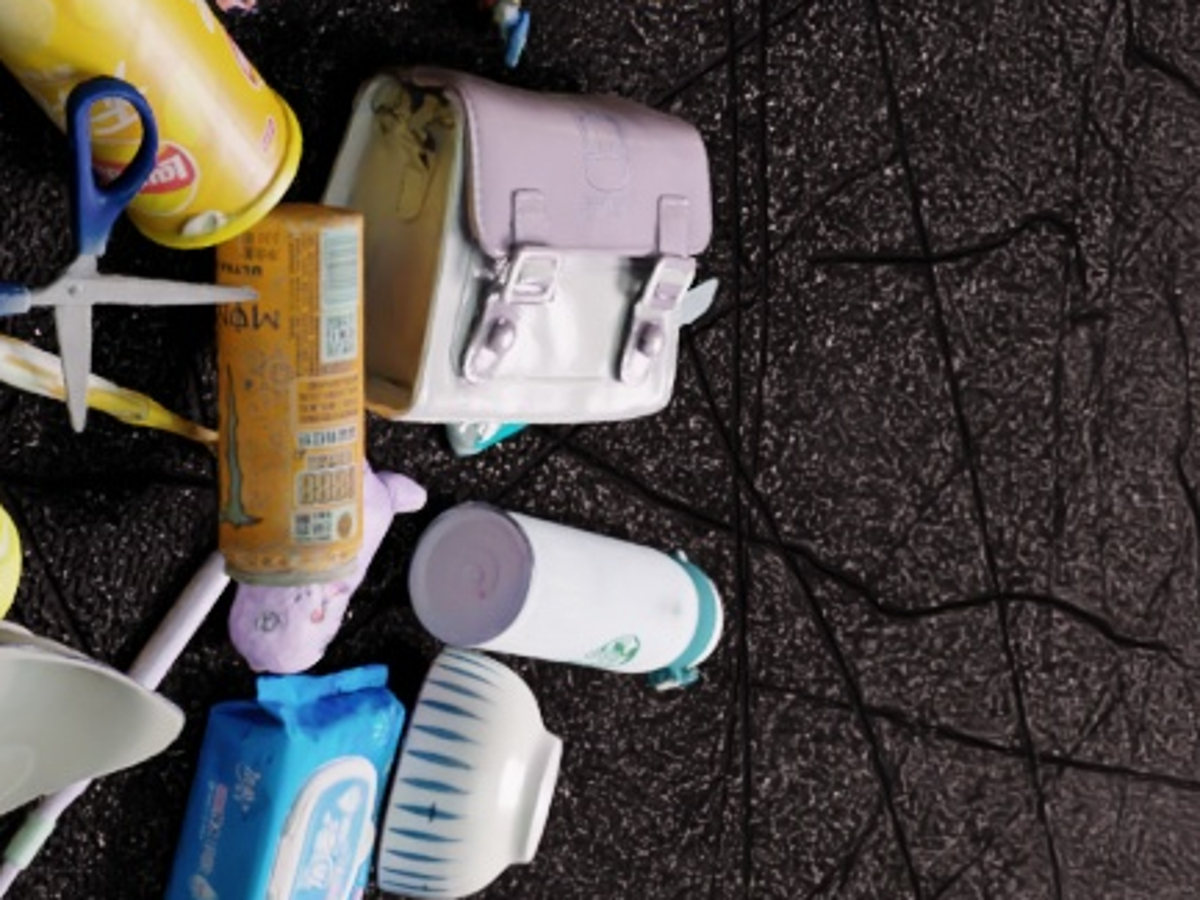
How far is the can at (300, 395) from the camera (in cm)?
100.1
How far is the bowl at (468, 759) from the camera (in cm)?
118.2
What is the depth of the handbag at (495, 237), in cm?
110.0
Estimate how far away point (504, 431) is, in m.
1.24
